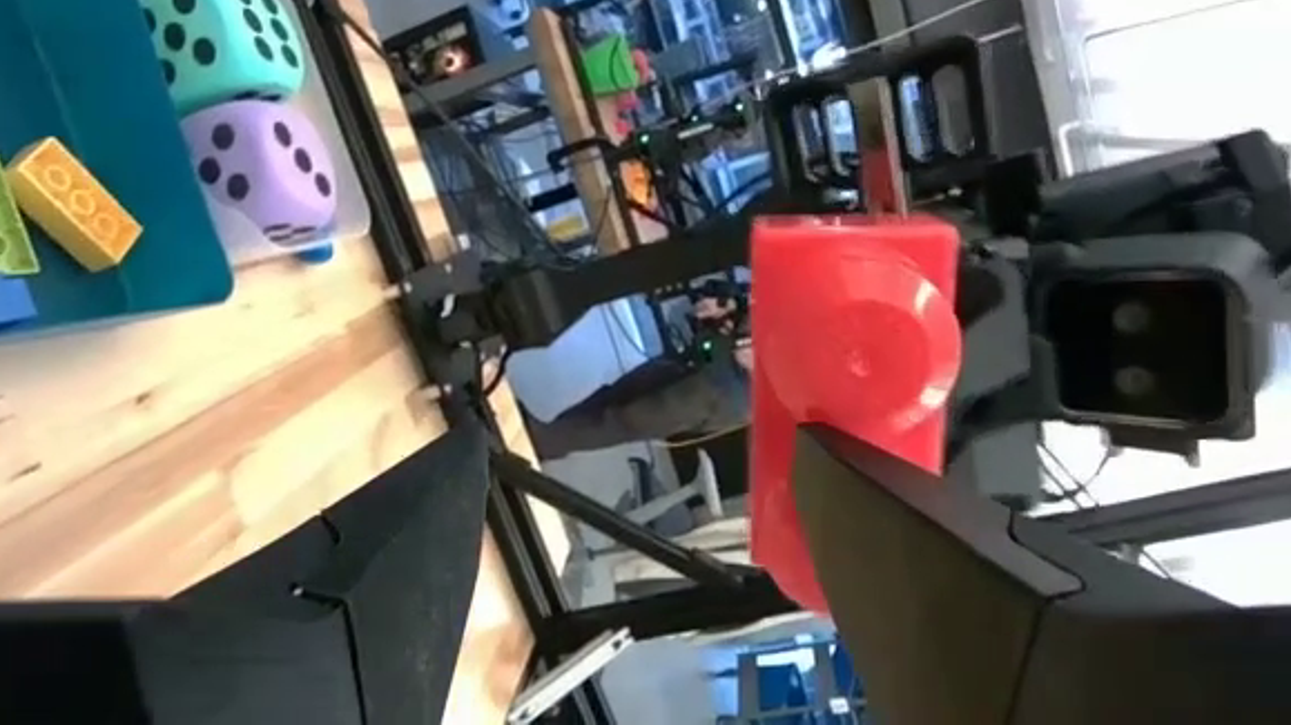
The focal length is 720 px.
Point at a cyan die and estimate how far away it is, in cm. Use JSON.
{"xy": [226, 32], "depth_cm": 44.7}
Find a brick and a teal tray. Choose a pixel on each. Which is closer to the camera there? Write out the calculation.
Brick: pixel (848, 369), depth: about 10.2 cm
Teal tray: pixel (3, 146), depth: about 37.5 cm
Compare the depths: 10.2 < 37.5
Answer: brick
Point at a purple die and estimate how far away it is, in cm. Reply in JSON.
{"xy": [261, 163], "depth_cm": 44.8}
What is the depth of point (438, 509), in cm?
7.9
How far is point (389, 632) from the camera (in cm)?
6.6
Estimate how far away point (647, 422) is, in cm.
218.2
